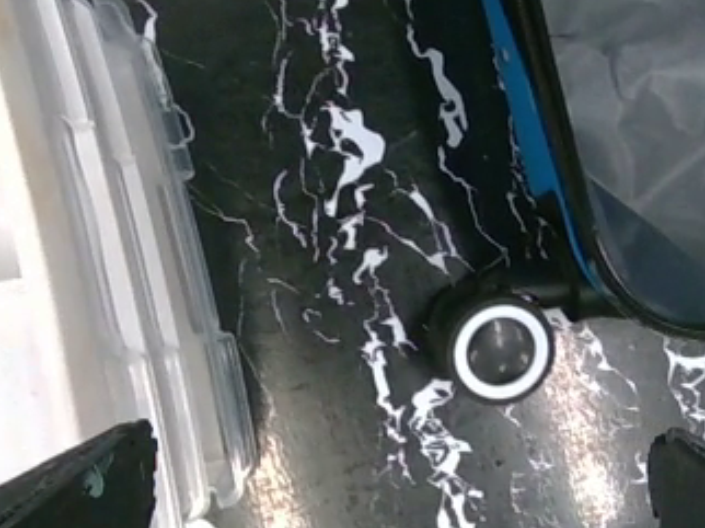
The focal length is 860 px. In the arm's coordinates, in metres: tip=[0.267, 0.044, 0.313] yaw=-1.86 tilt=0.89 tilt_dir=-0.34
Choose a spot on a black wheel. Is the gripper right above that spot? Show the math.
Black wheel: pixel (500, 345)
Where the gripper would land: (363, 386)
Error right in the picture ≈ 0.063 m
Error up in the picture ≈ 0.022 m
Picture right, in the arm's axes = (cos(yaw), sin(yaw)) = (cos(-1.86), sin(-1.86)) = (-0.285, -0.958)
Picture up, in the arm's axes = (-sin(yaw), cos(yaw)) = (0.958, -0.285)
Move = error right * picture right + error up * picture up = 0.063 * (-0.285, -0.958) + 0.022 * (0.958, -0.285) = (0.003, -0.067) m
Target = tip + move = (0.267, 0.044) + (0.003, -0.067) = (0.270, -0.023) m
Length of the move = sqrt(0.003^2 + (-0.067)^2) = 0.067 m
Lined up (within 0.02 m)? 0.067 >= 0.02, so no
